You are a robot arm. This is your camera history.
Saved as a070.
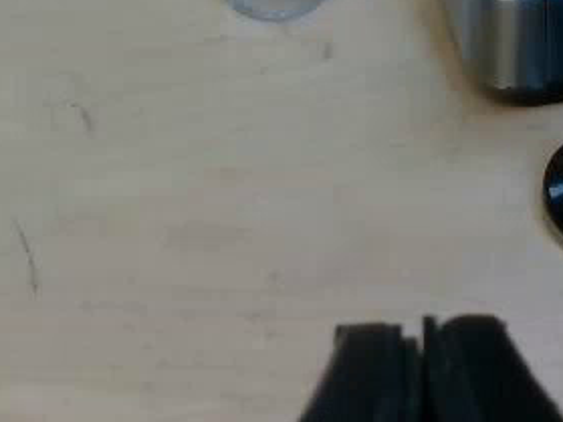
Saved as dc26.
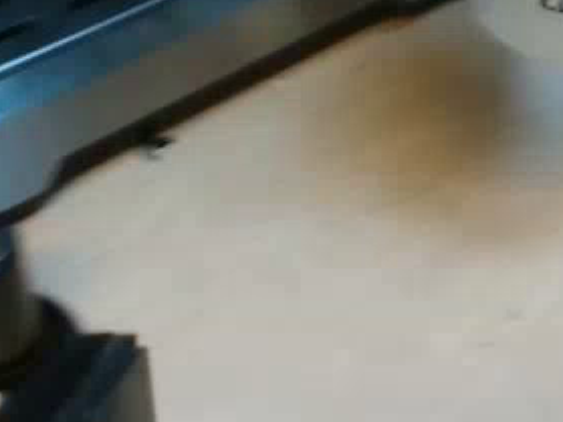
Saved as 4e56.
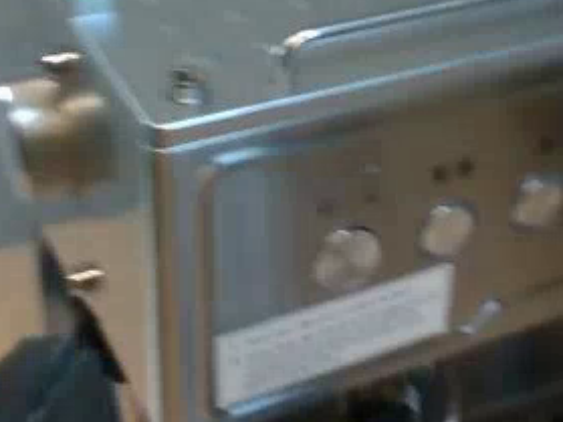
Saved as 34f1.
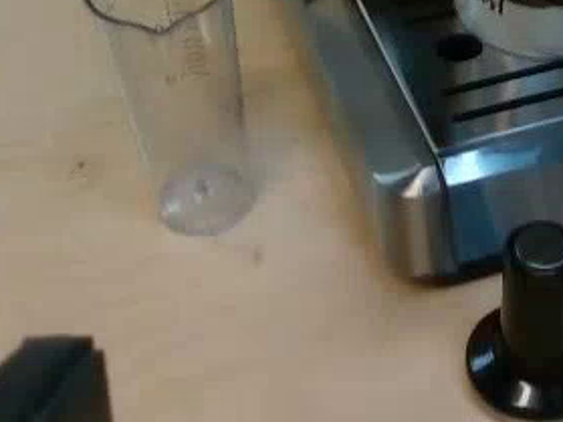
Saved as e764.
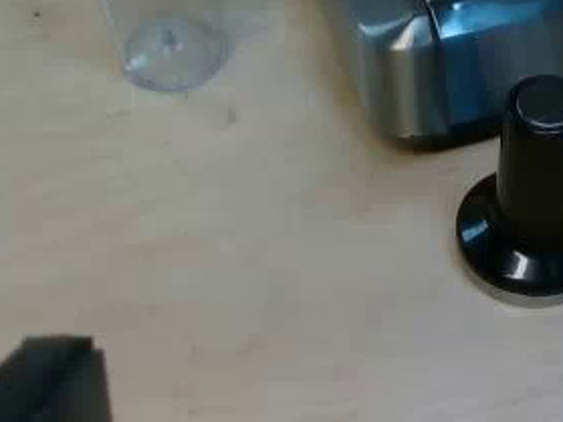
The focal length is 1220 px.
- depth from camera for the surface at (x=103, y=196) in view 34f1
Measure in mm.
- 518 mm
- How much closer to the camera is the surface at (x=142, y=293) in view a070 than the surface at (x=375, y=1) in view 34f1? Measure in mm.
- 117 mm
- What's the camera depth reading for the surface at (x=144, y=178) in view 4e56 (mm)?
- 277 mm
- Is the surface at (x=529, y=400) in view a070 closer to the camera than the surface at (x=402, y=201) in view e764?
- Yes
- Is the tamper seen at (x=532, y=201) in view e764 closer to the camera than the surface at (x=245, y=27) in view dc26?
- Yes
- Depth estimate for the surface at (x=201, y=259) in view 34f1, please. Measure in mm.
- 488 mm
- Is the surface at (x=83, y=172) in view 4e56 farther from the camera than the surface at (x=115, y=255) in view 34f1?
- No
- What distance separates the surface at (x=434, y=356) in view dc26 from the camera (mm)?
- 407 mm
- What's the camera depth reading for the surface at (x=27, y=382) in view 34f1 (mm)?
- 106 mm
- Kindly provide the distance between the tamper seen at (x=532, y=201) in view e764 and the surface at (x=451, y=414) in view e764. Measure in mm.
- 68 mm
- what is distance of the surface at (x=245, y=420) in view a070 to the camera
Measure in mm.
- 358 mm
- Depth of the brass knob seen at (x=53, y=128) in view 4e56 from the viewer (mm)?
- 333 mm
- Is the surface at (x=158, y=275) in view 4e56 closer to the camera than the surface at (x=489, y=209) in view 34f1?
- Yes
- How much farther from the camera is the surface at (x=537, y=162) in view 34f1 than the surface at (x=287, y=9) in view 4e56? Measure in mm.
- 125 mm
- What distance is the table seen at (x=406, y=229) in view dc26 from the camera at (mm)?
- 440 mm
